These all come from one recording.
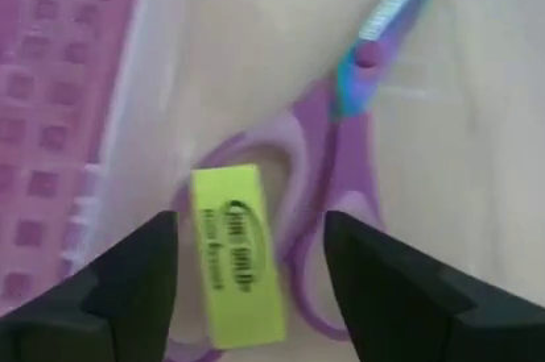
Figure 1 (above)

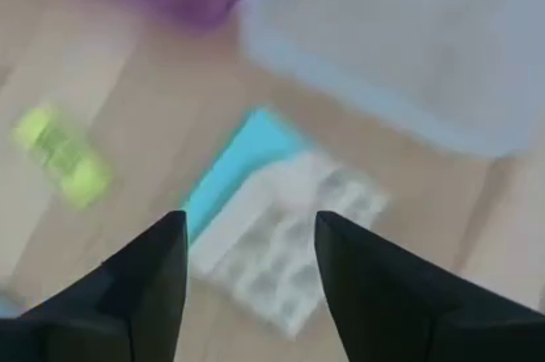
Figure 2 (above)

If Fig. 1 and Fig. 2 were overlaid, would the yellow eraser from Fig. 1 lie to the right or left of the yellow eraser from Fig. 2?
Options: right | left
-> right
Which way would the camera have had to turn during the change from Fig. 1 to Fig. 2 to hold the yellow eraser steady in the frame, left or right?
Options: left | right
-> left
